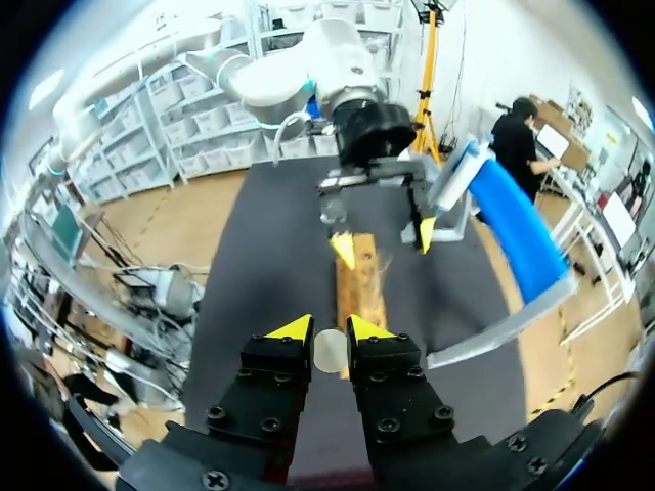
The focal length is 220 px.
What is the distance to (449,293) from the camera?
15.66 inches

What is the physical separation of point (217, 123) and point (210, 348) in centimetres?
200.1

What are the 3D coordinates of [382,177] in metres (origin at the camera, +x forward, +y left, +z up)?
(0.233, -0.057, 0.069)

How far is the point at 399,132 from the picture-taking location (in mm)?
171

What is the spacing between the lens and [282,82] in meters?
0.245

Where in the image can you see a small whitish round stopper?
(331, 351)

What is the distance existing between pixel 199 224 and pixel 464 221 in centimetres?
190.4

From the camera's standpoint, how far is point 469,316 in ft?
1.175

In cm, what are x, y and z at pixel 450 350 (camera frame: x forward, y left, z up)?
(26.4, -18.4, -17.3)

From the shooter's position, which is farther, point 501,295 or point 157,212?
point 157,212

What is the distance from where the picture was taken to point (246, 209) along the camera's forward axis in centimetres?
58.4

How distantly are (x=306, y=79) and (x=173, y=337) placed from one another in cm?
135.4

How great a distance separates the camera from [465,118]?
196.3 centimetres

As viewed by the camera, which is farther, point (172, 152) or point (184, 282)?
point (172, 152)

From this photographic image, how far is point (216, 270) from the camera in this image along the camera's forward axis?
454mm

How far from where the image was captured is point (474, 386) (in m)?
0.265

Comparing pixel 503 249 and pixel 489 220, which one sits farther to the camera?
pixel 489 220

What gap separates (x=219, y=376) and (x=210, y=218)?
1.676m
